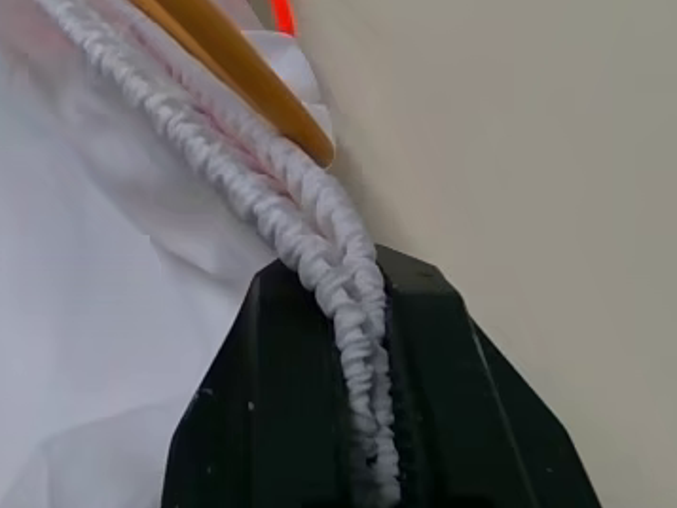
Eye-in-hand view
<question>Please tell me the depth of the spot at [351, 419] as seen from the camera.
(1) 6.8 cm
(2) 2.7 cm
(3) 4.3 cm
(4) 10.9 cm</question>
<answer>(1)</answer>
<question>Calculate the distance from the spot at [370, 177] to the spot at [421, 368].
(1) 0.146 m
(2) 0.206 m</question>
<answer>(1)</answer>
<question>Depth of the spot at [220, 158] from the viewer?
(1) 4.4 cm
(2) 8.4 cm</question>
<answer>(2)</answer>
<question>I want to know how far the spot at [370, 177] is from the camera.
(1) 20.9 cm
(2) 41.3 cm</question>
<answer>(1)</answer>
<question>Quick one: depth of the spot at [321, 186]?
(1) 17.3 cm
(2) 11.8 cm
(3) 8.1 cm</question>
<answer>(3)</answer>
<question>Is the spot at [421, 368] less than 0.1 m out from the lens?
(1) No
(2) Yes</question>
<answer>(2)</answer>
